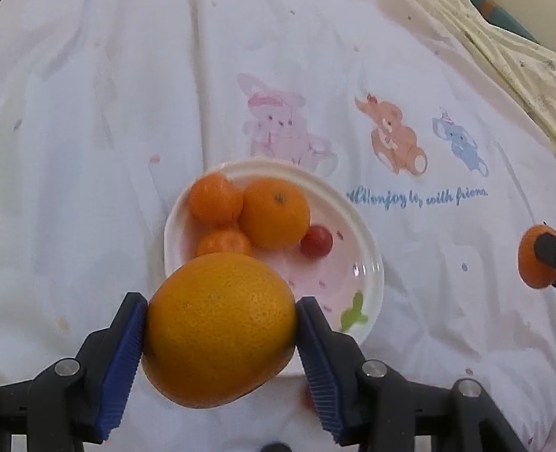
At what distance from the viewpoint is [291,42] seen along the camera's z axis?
1.567ft

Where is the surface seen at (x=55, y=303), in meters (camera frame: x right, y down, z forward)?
(-0.150, 0.055, 0.193)

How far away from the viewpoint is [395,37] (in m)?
0.635

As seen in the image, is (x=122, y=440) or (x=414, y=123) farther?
(x=414, y=123)

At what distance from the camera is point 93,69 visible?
30.9 cm

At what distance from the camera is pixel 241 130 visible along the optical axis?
35.3 cm

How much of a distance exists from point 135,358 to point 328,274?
24.2cm

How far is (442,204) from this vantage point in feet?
1.355

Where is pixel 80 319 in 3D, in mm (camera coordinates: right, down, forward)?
(-135, 67, 201)

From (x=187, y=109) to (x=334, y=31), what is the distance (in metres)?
0.372

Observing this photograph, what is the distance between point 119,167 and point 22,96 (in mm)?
126

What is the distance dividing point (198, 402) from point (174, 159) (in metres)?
0.248

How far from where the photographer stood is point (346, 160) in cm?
38.7

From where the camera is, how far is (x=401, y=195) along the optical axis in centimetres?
39.2

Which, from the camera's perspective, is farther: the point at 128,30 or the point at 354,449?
the point at 128,30

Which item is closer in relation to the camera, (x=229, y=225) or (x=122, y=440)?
(x=122, y=440)

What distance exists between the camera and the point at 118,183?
0.266 meters
